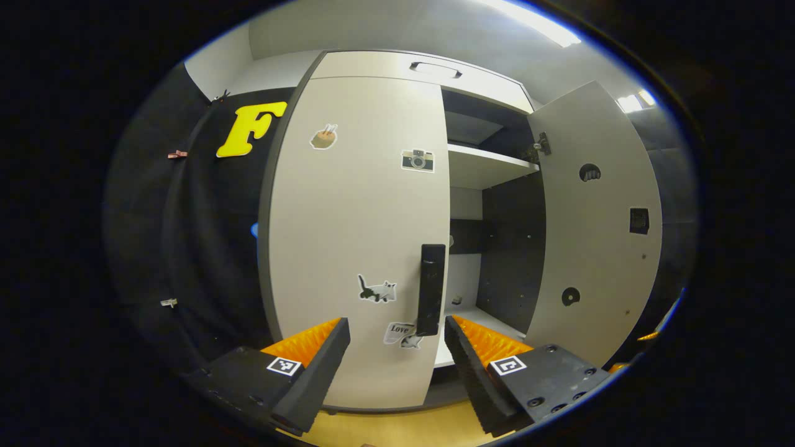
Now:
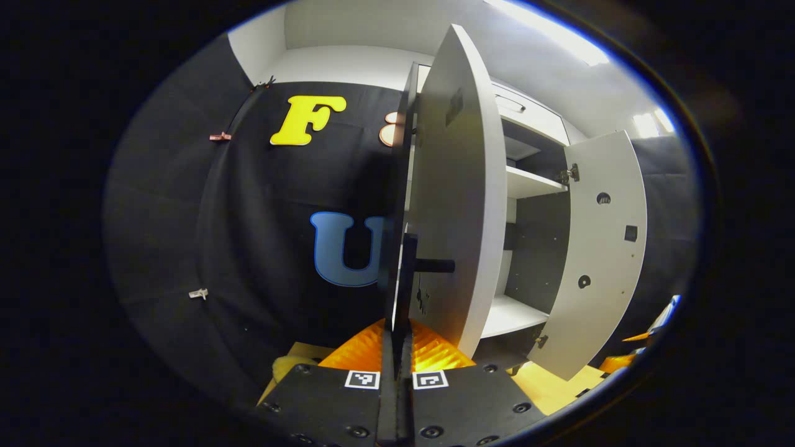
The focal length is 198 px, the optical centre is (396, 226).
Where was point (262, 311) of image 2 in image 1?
[224, 317]
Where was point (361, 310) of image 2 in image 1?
hidden
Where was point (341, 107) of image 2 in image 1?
[281, 111]
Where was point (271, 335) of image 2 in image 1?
[235, 340]
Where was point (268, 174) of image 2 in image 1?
[216, 188]
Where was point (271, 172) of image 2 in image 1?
[218, 185]
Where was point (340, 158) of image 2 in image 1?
hidden
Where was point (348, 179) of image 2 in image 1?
hidden
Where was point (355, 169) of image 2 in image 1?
hidden
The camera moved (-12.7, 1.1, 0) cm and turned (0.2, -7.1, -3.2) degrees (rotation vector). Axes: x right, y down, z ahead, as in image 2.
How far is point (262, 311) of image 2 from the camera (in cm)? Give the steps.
Same point in image 1: (224, 317)
Lens distortion: too large to triangulate
Estimated depth ≈ 52.3 cm
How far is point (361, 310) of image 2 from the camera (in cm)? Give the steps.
Same point in image 1: hidden, so can't triangulate
Estimated depth ≈ 60.9 cm
